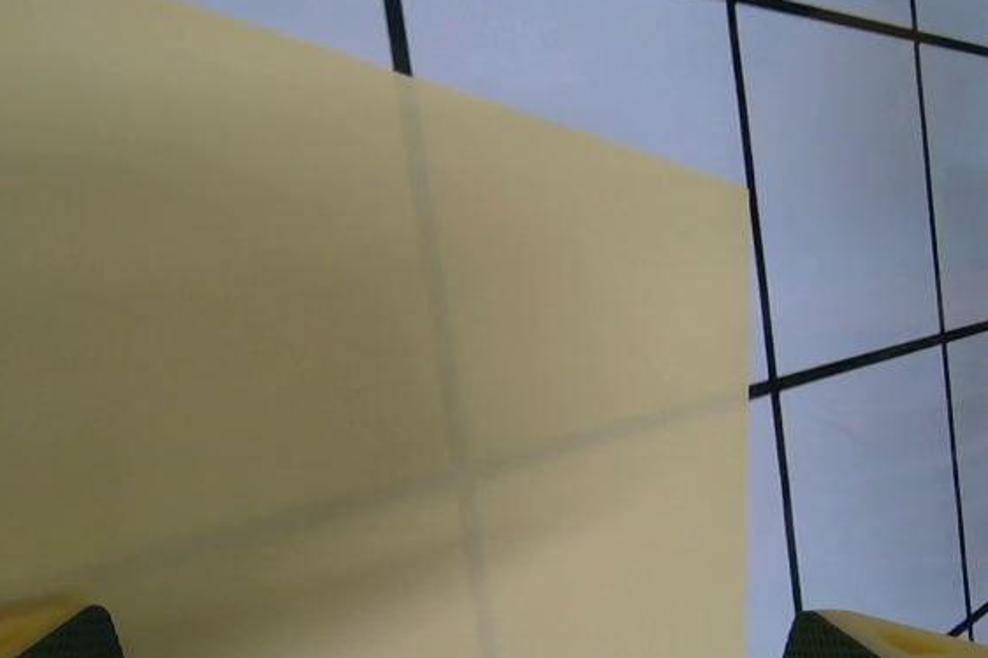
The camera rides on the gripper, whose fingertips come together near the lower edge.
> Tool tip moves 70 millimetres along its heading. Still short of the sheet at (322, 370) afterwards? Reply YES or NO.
NO.
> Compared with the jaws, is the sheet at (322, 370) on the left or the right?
Left.
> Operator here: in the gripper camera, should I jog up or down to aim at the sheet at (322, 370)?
Up.
